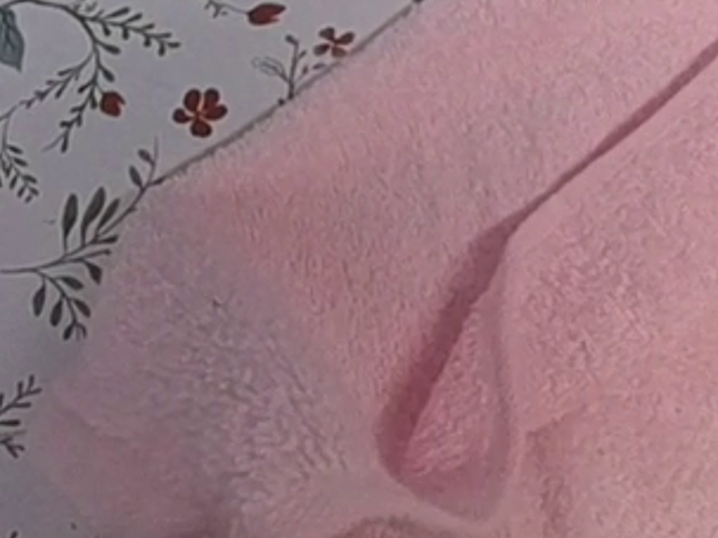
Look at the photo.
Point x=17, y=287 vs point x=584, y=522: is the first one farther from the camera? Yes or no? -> yes
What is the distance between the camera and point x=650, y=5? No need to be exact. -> 217 millimeters
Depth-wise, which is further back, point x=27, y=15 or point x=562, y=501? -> point x=27, y=15
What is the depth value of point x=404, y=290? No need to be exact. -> 196 millimeters
